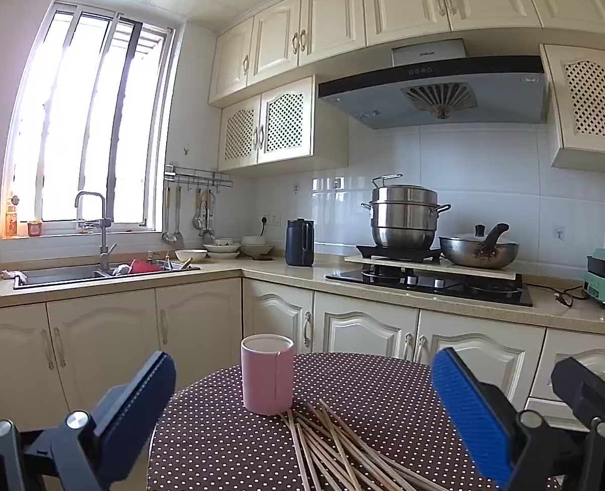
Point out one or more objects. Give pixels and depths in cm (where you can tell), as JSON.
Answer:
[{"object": "L-shaped kitchen counter", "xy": [290, 274], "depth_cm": 126.8}, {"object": "sink", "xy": [96, 273]}, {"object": "dark kettle", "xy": [298, 241], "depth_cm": 152.5}, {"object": "upright pink cup", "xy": [268, 372], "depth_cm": 42.8}]

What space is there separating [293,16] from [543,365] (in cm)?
187.4

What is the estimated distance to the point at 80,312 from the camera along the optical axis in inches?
32.54

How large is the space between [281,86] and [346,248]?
0.985 metres

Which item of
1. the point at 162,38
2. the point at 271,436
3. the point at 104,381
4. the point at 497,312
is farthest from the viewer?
the point at 162,38

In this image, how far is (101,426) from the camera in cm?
6.0

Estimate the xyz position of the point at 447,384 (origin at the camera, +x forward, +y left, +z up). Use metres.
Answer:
(0.093, -0.051, -0.048)

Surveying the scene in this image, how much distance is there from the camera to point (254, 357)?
1.406 feet

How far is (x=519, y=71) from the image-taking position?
71.0cm

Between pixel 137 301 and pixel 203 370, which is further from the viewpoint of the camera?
pixel 203 370

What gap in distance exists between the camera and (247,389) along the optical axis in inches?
17.26

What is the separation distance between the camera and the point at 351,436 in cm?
36.9

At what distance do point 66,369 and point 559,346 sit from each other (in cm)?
152.6

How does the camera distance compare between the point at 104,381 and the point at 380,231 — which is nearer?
the point at 104,381

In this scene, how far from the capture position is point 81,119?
4.218ft

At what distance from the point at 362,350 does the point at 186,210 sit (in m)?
1.296

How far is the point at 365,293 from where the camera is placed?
1.020 metres

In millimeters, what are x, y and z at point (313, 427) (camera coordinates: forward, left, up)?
(403, -16, -265)
